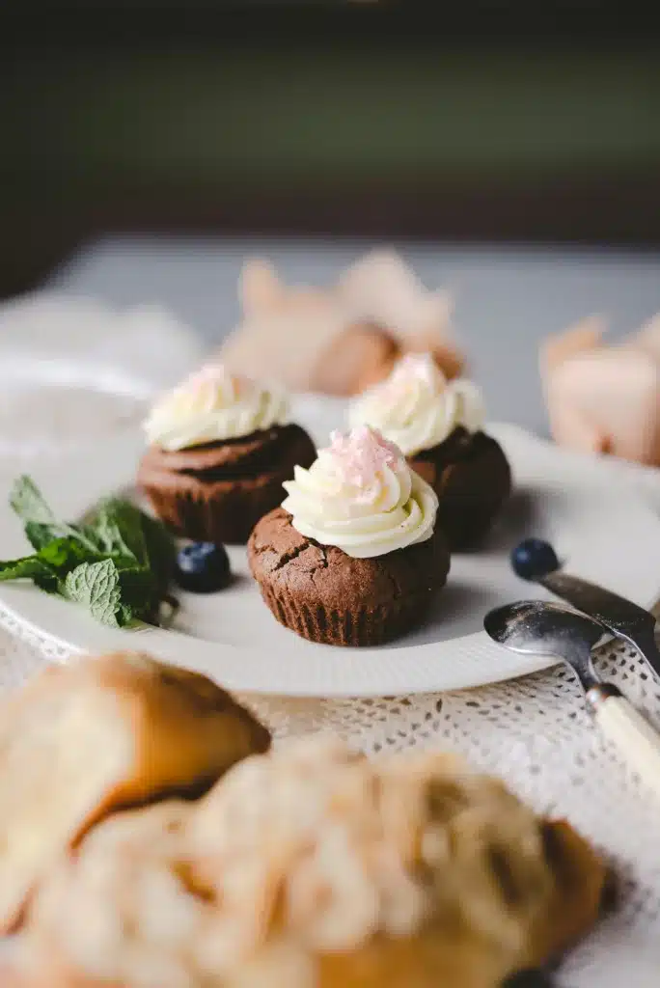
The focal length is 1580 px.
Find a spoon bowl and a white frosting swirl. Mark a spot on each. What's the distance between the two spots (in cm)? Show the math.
Spoon bowl: at (541, 628), depth ≈ 50.9 cm
White frosting swirl: at (361, 497), depth ≈ 54.4 cm
Offset in the image plane ≈ 7.1 cm
Depth offset = 54.4 − 50.9 = 3.5 cm
Total distance = √(offset in the image plane² + depth offset²) = √(7.1² + 3.5²) = 7.9 cm
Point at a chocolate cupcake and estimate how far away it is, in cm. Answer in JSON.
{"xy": [351, 546], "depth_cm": 54.8}
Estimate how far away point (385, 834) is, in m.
0.35
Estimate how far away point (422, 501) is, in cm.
56.2
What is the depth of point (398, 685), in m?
0.48
